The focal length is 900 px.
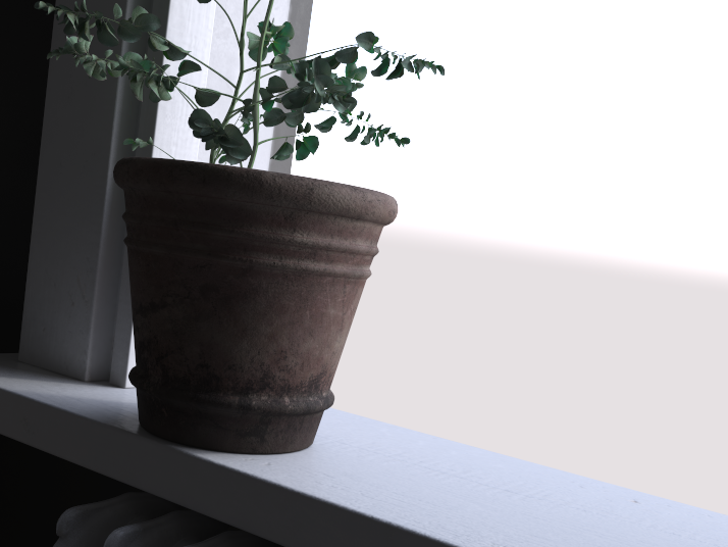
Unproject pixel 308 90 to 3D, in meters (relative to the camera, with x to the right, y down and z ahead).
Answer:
(-0.06, -0.20, 1.02)

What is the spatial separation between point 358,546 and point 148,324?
0.39 m

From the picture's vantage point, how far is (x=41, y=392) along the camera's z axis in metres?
1.29

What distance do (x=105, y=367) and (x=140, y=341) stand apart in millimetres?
351

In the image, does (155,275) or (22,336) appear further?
(22,336)

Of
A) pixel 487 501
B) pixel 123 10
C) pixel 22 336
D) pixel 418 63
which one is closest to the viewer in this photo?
pixel 487 501

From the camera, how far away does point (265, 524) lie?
999mm

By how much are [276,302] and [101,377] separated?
1.69 feet

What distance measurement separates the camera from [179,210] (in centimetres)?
105

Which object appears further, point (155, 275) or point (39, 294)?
point (39, 294)

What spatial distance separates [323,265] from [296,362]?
4.9 inches

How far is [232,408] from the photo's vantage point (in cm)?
108

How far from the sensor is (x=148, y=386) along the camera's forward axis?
1.11 meters

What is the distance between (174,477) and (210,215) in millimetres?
321

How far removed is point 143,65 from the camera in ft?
4.17

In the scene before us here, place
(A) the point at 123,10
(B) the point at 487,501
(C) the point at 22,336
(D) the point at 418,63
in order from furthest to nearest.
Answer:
(C) the point at 22,336 > (A) the point at 123,10 > (D) the point at 418,63 > (B) the point at 487,501

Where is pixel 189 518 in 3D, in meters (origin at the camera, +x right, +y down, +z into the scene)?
(-0.22, 0.31, 1.12)

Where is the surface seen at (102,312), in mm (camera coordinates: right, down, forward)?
(-419, 63, 1430)

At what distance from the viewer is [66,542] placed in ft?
3.54

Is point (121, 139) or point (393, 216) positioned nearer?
point (393, 216)

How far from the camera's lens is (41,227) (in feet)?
4.90

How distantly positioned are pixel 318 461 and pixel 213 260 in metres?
0.29

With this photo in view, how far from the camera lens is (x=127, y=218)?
112cm
